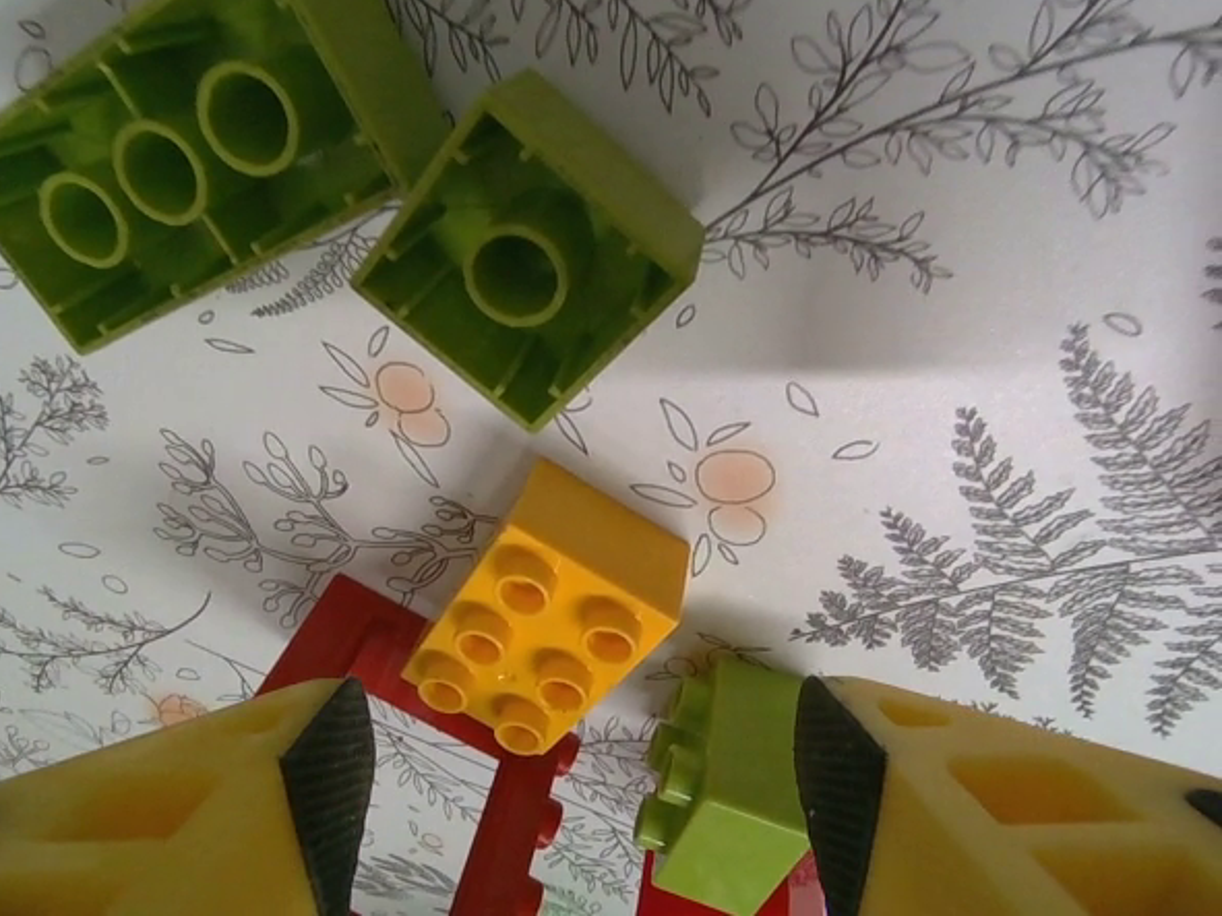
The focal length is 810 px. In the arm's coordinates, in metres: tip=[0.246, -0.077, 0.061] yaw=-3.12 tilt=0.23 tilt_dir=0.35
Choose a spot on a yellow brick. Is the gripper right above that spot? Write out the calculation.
Yellow brick: pixel (571, 596)
Going straight down, the gripper lands at: (645, 473)
Gap right in the picture ≈ -0.008 m
Gap up in the picture ≈ -0.013 m
Picture right, in the arm's axes = (cos(yaw), sin(yaw)) = (cos(-3.12), sin(-3.12)) = (-1.000, -0.022)
Picture up, in the arm's axes = (-sin(yaw), cos(yaw)) = (0.022, -1.000)
Move = gap right · picture right + gap up · picture up = -0.008 · (-1.000, -0.022) + (-0.013) · (0.022, -1.000) = (0.008, 0.013) m
New position = tip + move = (0.246, -0.077) + (0.008, 0.013) = (0.254, -0.064) m
Distance to move = √(0.008² + 0.013²) = 0.015 m
Lined up (within 0.02 m)? 0.015 < 0.02, so yes
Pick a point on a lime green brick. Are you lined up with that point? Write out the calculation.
Lime green brick: pixel (722, 823)
Going straight down, the gripper lands at: (645, 473)
Gap right in the picture ≈ 0.019 m
Gap up in the picture ≈ -0.047 m
Picture right, in the arm's axes = (cos(yaw), sin(yaw)) = (cos(-3.12), sin(-3.12)) = (-1.000, -0.022)
Picture up, in the arm's axes = (-sin(yaw), cos(yaw)) = (0.022, -1.000)
Move = gap right · picture right + gap up · picture up = 0.019 · (-1.000, -0.022) + (-0.047) · (0.022, -1.000) = (-0.020, 0.047) m
New position = tip + move = (0.246, -0.077) + (-0.020, 0.047) = (0.226, -0.030) m
Distance to move = √((-0.020)² + 0.047²) = 0.051 m
Lined up (within 0.02 m)? 0.051 ≥ 0.02, so no
